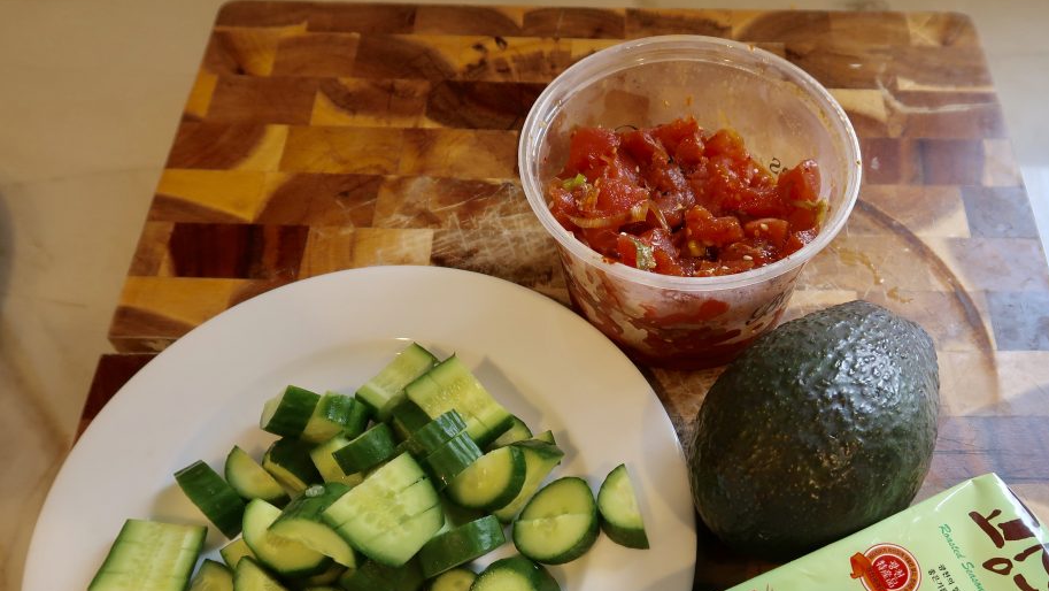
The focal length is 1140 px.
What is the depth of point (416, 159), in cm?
49.6
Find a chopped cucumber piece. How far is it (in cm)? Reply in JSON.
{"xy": [388, 512], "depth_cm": 36.8}
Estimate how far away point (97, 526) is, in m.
0.39
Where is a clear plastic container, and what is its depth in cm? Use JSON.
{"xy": [717, 105], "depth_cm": 45.4}
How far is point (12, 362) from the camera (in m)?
0.50
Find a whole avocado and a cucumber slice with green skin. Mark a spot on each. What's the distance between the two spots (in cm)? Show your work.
Whole avocado: pixel (817, 430), depth ~ 33.8 cm
Cucumber slice with green skin: pixel (148, 567), depth ~ 37.5 cm
Difference across the image ~ 21.8 cm
Depth difference = 37.5 - 33.8 = 3.7 cm
Distance = sqrt(difference across the image**2 + depth difference**2) = sqrt(21.8**2 + 3.7**2) = 22.1 cm
